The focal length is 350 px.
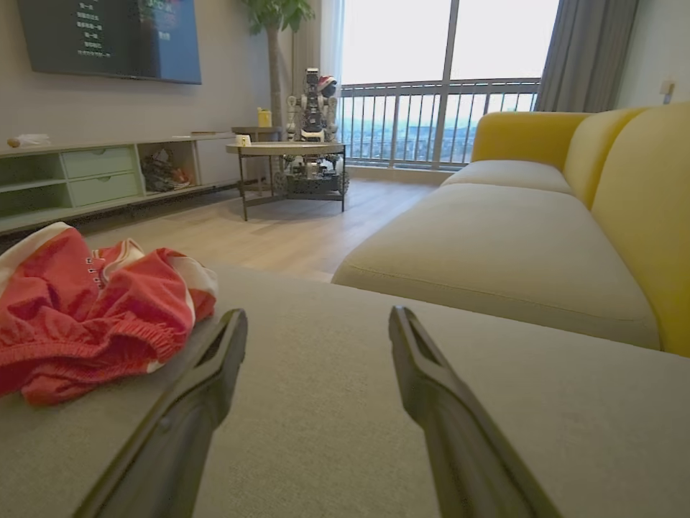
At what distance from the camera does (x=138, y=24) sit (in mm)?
2334

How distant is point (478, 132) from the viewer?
2.827 m

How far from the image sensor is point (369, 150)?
430.7cm

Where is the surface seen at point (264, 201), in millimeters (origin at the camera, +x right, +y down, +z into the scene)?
(-562, -399, 2463)

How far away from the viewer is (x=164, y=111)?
2669mm

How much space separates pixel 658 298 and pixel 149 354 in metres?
0.792

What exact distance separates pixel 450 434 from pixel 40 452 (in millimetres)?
330

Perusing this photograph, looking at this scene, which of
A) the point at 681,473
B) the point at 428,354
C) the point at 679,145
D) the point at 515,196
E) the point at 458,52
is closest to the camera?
the point at 428,354

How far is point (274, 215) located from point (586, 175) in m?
1.767

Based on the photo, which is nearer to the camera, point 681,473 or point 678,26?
point 681,473

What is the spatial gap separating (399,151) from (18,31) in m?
3.354

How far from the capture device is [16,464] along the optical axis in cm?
23.0

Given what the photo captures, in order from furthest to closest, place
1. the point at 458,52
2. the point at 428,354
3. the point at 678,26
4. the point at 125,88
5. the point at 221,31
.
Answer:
the point at 458,52
the point at 221,31
the point at 125,88
the point at 678,26
the point at 428,354

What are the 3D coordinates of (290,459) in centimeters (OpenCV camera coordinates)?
(-3.9, 14.2, 23.9)

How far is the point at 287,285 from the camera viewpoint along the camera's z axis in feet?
1.720

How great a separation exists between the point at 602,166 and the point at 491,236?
3.237 ft

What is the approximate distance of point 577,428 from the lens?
273 millimetres

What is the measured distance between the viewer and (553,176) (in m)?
1.986

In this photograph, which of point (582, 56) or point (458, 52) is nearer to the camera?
point (582, 56)

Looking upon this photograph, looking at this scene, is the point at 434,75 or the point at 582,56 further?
the point at 434,75

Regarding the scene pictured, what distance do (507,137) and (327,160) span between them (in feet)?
4.868

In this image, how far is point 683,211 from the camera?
0.655 meters

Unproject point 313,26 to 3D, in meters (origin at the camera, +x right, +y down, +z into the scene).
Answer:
(-0.343, -2.445, 3.885)
